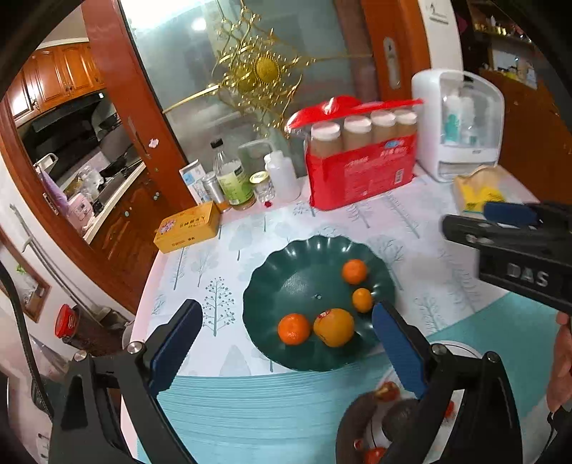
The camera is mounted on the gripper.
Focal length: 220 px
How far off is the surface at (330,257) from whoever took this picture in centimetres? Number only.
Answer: 38.6
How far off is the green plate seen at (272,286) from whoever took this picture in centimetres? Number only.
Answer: 37.7
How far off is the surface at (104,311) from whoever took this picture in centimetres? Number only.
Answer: 100.7
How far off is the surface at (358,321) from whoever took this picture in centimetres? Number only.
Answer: 29.7
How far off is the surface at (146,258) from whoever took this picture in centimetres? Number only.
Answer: 134.3
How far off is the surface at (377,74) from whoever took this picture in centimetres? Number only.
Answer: 43.5
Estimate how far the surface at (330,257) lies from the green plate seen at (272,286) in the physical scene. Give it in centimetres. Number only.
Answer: 11.5
